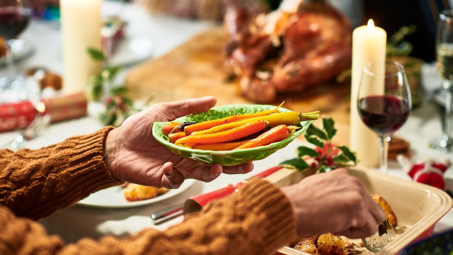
Is the tall cream candle @ (361,56) nearer than 800 mm to the camera or not? True or false? -> False.
camera to the orange carrot @ (226,120) distance pls -> Roughly 1031 mm.
What's the range from the camera to the white plate @ (121,202)? -> Roughly 1167 mm.
I want the depth gap: how far behind the leaf-shaped green dish @ (226,154) is the wine glass @ (384,101)? -> Roughly 215 mm.
Is the point at (365,41) less than 770 mm from the camera? True or false? -> False.
Would you say the roasted carrot @ (269,119) lies more than 2000 mm from where the camera is? True or false? -> False.
Compute the depth of the point at (28,178) in camera coordinates. -> Roughly 1111 mm.
Report the depth value at the point at (305,211). -> Roughly 910 mm.
